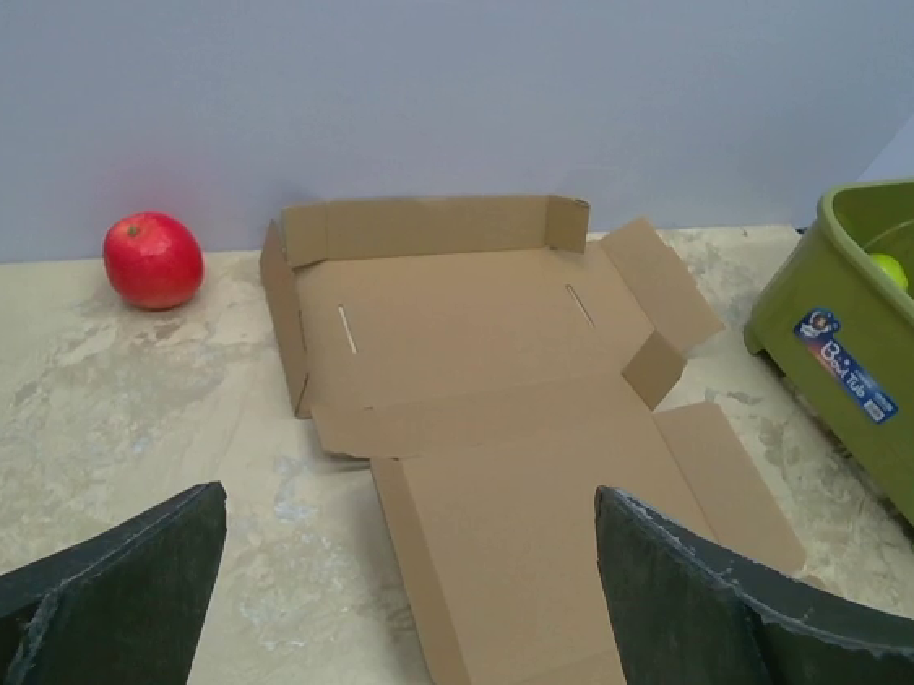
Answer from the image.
(1) Let's figure out how wide the smooth red ball is. Use m.
Solution: 0.075 metres
(2) Compute the depth of the smooth red ball in camera coordinates. Use m.
Solution: 0.502 metres
(3) Next, the distance between the smooth red ball seen at 151,255 and the box seen at 487,353. Use m.
Solution: 0.303 metres
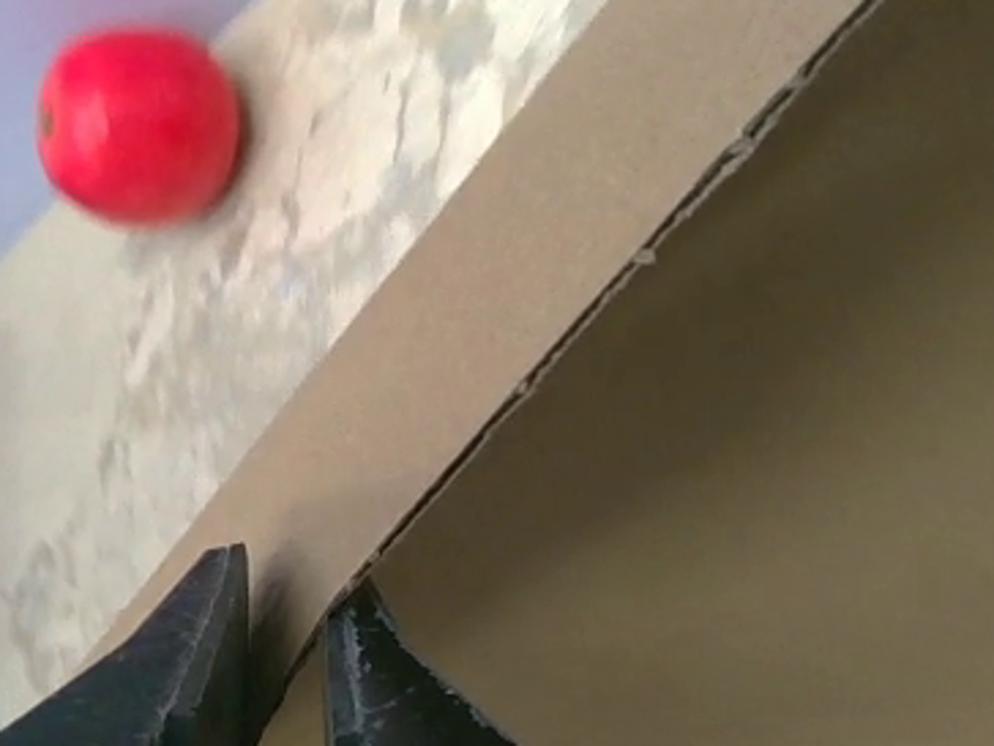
(4) Compute the depth of the smooth red ball in camera coordinates. Use m.
Solution: 0.383 metres
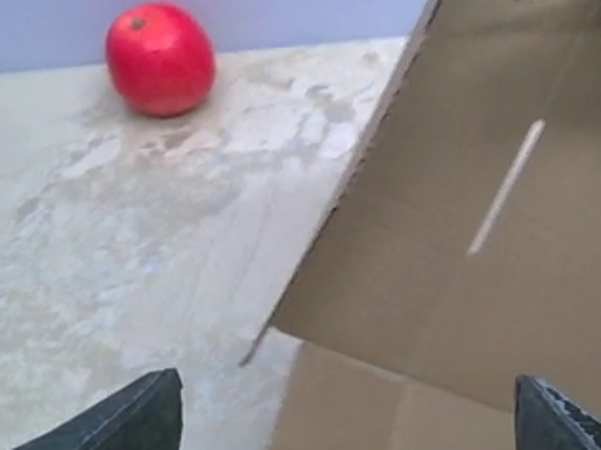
(5) Compute the depth of the smooth red ball in camera coordinates. Use m.
Solution: 0.515 metres
